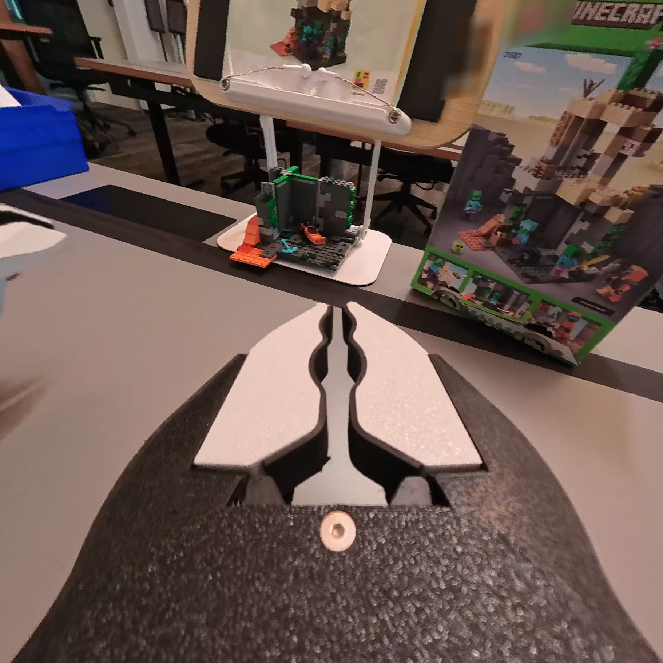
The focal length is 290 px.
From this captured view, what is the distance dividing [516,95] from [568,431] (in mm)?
279

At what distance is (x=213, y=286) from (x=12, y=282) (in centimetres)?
19.4

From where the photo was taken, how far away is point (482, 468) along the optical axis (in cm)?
6.3

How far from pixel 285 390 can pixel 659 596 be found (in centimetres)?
25.7

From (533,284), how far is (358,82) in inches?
10.31

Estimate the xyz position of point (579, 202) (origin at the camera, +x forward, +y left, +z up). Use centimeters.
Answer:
(23.6, -20.6, 10.7)

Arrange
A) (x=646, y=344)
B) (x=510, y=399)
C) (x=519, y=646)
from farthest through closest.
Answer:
(x=646, y=344) > (x=510, y=399) > (x=519, y=646)

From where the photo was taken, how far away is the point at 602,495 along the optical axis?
205 mm

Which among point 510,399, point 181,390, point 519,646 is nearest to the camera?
point 519,646

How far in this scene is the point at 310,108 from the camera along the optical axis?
29.7 centimetres

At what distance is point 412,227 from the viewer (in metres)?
2.233

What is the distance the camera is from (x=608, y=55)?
19.4 centimetres

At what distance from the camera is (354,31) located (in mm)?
274

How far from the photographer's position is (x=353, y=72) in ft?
0.926

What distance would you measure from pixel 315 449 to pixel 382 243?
1.368 feet

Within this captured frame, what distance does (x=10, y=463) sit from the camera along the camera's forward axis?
18.7cm

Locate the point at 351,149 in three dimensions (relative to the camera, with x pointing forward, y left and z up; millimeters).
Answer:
(1430, -101, 898)

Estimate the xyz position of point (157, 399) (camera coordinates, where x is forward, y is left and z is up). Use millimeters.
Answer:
(227, 132, -52)

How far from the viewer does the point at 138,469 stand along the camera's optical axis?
0.064m

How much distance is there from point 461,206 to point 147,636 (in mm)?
342

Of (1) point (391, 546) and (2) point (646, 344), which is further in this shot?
(2) point (646, 344)

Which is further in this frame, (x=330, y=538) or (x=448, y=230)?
(x=448, y=230)
